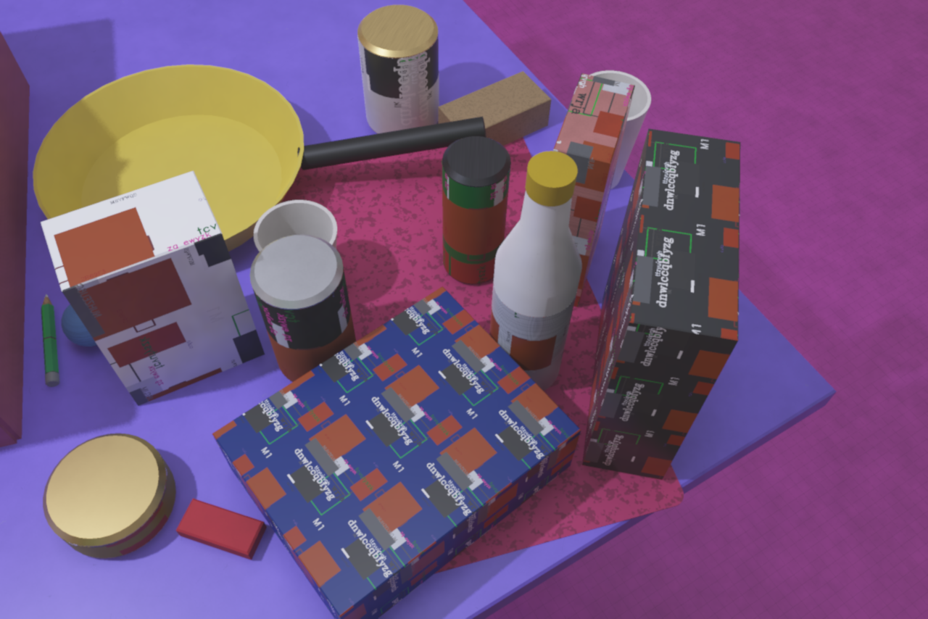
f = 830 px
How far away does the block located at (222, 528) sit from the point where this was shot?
The camera is 595 millimetres from the block located at (222, 528).
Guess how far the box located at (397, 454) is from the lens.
Roughly 575 millimetres.
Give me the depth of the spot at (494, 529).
Estimated at 612 millimetres.
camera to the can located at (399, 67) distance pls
Around 753 millimetres.
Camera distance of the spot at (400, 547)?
539 millimetres from the camera.
